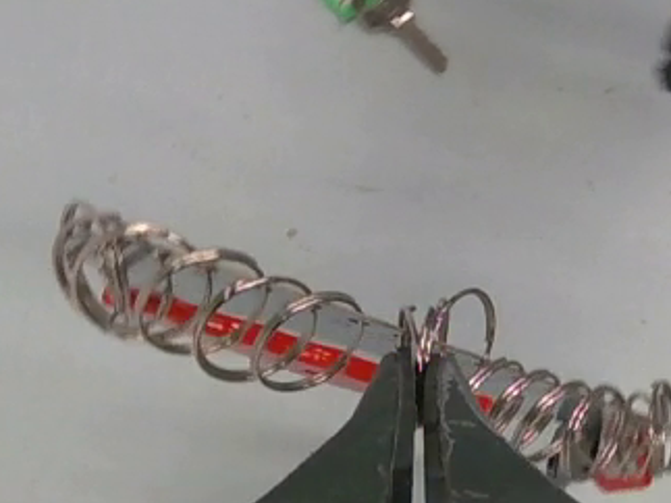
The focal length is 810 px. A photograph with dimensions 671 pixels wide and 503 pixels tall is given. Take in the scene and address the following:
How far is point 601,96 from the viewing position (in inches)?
12.83

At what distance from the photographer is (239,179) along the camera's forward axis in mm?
357

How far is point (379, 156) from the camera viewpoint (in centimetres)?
34.4

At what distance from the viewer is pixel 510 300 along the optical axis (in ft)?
1.046

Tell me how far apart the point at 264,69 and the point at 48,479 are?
0.197 meters

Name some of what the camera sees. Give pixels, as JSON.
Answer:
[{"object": "keyring", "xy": [237, 329]}]

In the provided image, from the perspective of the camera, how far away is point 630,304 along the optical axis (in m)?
0.307

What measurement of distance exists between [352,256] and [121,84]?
0.443 ft

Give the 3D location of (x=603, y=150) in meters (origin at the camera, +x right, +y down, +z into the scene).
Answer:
(0.109, -0.041, 0.322)

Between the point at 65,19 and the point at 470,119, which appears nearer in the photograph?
the point at 470,119

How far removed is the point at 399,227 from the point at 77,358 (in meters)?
0.149

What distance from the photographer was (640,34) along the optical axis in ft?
1.073

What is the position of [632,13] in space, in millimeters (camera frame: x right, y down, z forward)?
(124, -100, 329)

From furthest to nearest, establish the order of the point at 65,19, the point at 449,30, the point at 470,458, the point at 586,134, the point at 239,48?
the point at 65,19 > the point at 239,48 > the point at 449,30 > the point at 586,134 > the point at 470,458

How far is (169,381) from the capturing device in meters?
0.347

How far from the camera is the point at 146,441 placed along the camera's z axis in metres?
0.344

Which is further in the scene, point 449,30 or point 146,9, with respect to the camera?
point 146,9

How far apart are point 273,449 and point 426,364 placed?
208 mm
